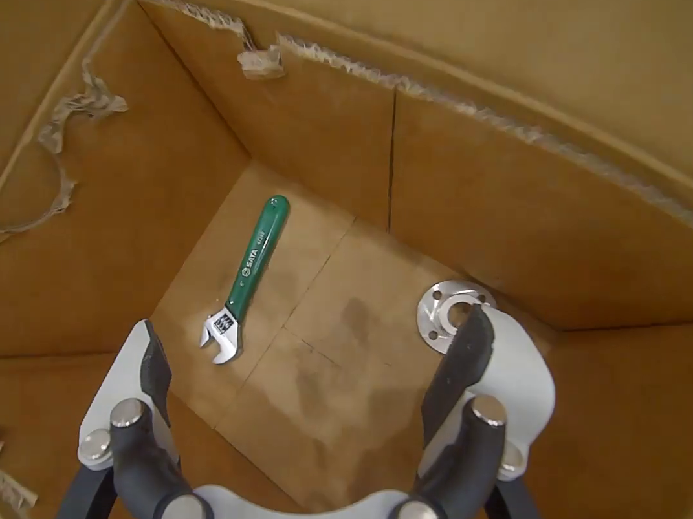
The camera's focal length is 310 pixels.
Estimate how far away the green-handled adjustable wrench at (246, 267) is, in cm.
26.6
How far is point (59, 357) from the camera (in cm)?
22.9
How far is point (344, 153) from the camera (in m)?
0.17
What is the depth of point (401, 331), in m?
0.24
